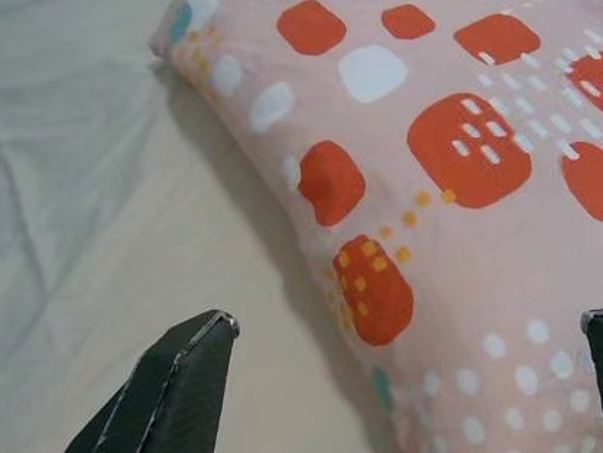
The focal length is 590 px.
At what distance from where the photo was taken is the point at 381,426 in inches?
16.72

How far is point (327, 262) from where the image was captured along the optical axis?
1.351 ft

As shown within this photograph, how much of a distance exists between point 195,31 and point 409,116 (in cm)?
26.8

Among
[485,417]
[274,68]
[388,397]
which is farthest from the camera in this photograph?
[274,68]

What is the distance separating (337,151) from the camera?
42.4 cm

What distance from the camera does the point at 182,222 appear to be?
1.943ft

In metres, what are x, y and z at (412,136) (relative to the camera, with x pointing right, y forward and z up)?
(0.077, 0.403, 0.062)

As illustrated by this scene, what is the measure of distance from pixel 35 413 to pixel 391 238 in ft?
1.17

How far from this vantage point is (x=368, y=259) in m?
0.38

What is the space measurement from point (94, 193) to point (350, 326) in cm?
37.8

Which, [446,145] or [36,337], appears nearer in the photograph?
[446,145]

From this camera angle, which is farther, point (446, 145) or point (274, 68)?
point (274, 68)

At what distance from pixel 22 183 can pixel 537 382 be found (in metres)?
0.62

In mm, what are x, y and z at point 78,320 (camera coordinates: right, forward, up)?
(-205, 561, -88)

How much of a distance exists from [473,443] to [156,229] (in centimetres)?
39.0

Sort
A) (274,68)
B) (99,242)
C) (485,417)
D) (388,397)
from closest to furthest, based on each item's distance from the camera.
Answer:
(485,417) < (388,397) < (274,68) < (99,242)

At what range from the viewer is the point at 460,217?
361mm

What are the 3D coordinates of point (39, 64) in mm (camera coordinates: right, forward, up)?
(-357, 861, 221)

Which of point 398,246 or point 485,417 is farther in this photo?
point 398,246

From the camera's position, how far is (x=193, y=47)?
1.901 ft

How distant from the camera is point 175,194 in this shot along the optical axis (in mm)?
618

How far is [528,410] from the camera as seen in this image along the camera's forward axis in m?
0.30

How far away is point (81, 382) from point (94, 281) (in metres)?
0.10
